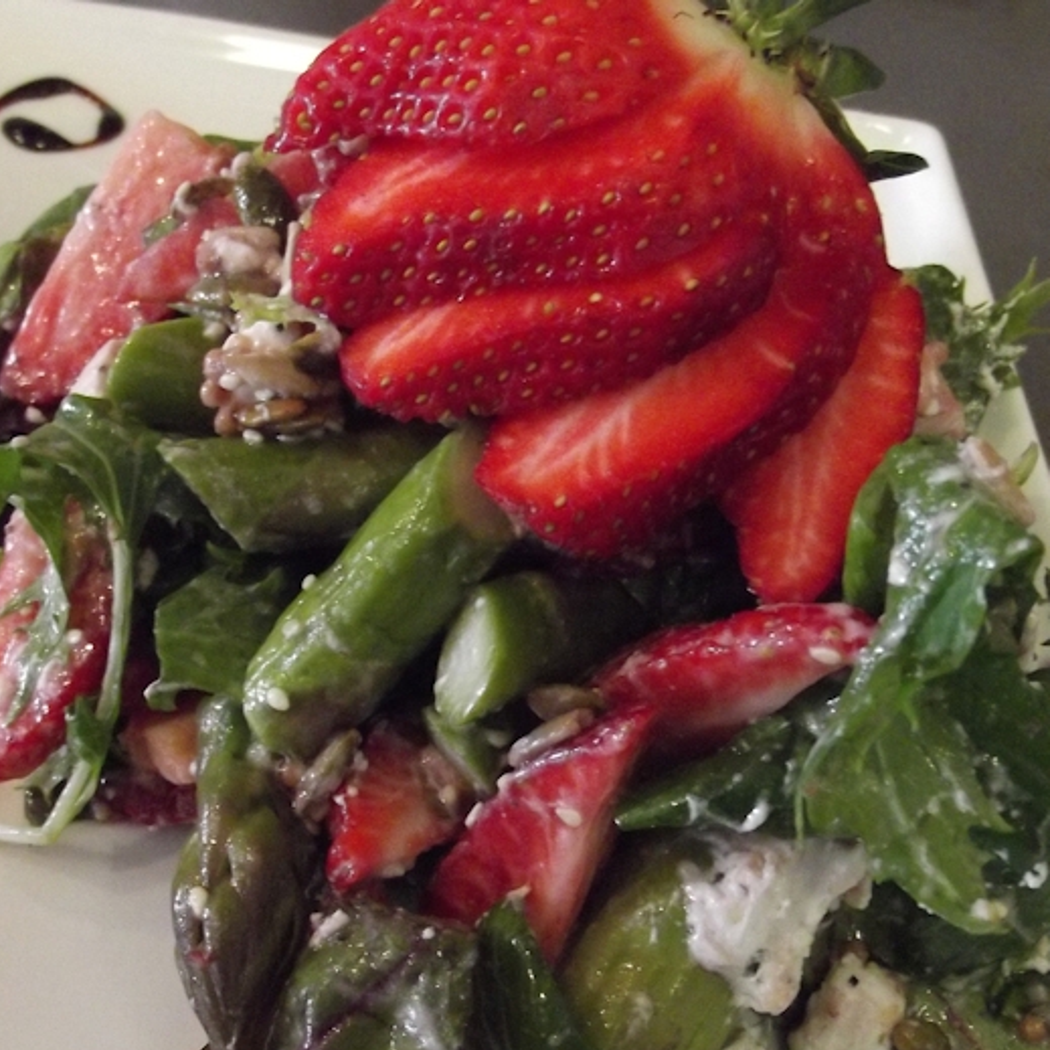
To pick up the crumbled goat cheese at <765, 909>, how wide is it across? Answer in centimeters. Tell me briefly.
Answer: The crumbled goat cheese at <765, 909>: about 1.6cm.
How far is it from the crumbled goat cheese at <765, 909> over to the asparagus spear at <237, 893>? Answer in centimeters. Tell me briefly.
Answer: 4.9cm or so.
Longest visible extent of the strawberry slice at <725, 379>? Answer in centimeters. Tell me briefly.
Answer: Somewhere around 4.6cm.
